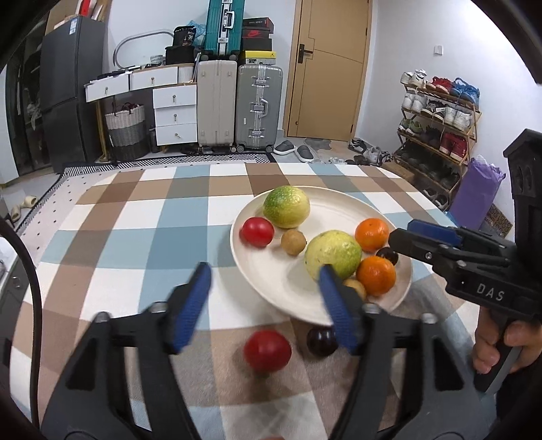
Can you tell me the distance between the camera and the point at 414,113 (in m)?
1.164

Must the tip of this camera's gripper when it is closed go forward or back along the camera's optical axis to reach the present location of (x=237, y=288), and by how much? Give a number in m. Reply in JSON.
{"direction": "forward", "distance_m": 0.046}

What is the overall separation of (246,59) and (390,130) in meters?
1.525

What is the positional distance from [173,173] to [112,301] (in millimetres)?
251

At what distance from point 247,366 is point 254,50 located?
1.799 meters

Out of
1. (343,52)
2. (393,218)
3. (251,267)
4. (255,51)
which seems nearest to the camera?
(251,267)

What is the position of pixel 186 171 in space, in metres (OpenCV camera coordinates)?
(-0.141, -0.073, 0.351)

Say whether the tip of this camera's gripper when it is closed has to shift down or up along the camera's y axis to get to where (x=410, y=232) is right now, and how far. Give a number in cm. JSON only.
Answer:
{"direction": "up", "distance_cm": 1.8}

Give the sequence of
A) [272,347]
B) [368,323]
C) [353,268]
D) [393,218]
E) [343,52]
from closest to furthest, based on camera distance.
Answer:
1. [368,323]
2. [272,347]
3. [353,268]
4. [393,218]
5. [343,52]

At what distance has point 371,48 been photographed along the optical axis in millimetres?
1586

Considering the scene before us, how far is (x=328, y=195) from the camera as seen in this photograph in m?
0.280

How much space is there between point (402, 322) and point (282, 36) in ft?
7.344

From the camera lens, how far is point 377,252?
201mm

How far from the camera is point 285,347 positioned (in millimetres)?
114

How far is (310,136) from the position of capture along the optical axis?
2.209 m

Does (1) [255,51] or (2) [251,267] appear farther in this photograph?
(1) [255,51]

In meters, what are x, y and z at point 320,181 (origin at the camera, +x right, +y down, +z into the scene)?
(0.099, -0.055, 0.362)

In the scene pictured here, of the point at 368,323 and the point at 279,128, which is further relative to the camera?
the point at 279,128

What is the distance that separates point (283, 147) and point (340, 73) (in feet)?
3.838

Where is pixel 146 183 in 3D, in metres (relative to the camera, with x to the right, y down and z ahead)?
(-0.200, -0.048, 0.310)

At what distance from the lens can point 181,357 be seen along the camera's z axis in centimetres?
11.8

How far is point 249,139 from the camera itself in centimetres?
159.6

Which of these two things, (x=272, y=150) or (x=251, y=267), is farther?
(x=272, y=150)

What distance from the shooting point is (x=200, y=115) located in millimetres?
1410

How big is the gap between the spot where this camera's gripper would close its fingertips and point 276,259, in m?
0.076

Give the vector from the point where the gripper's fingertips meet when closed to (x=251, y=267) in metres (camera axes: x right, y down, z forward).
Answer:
(-0.013, 0.017, 0.058)

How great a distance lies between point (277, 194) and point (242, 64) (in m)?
1.599
